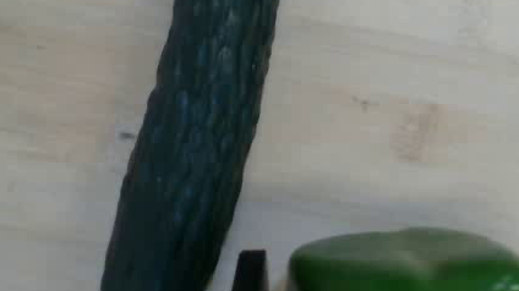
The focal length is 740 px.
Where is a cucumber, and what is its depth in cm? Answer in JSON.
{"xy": [184, 179], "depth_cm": 21.0}
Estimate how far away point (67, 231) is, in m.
0.243
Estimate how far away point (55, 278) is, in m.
0.237
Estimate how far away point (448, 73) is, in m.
0.267
